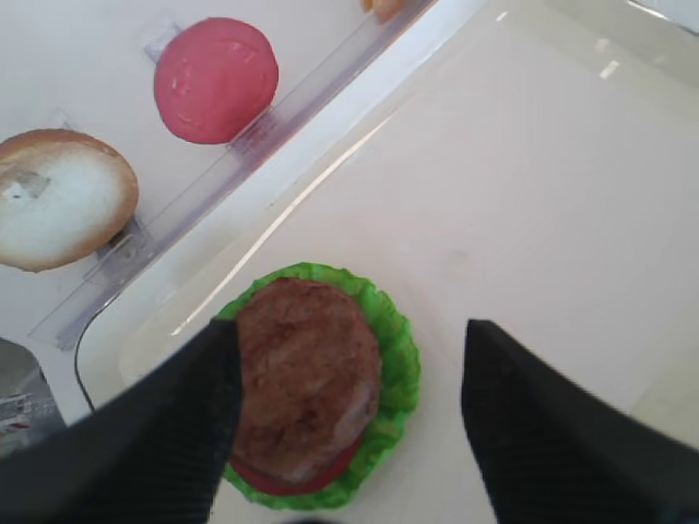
Input: Quick one: the spot at <35, 367> or the spot at <606, 238>, which is farther out from the camera?
Output: It's the spot at <35, 367>.
Input: Distance of the spot at <520, 170> from the lens?
Output: Looks like 29.1cm.
Input: depth of the spot at <55, 54>
Output: It's 46.9cm away.
